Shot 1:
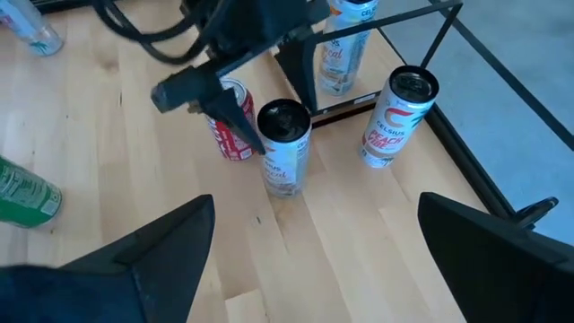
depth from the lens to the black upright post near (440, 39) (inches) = 15.5
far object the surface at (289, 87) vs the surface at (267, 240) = surface at (289, 87)
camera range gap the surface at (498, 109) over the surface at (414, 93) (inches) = 47.9
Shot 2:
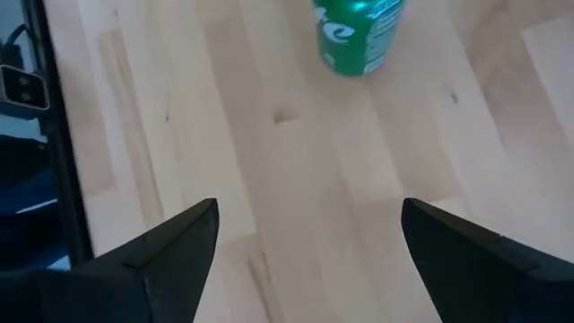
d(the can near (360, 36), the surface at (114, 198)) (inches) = 11.7
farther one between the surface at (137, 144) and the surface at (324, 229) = surface at (137, 144)
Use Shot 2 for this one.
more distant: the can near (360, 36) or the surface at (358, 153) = surface at (358, 153)
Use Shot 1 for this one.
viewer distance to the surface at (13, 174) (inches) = 13.4
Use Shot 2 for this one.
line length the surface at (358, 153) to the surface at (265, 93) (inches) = 4.4
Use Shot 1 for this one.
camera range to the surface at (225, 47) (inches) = 9.3
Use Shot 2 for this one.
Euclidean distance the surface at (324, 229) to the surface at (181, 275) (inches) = 8.5
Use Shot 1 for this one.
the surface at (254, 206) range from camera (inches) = 16.5
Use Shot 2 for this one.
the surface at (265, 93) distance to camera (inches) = 11.7
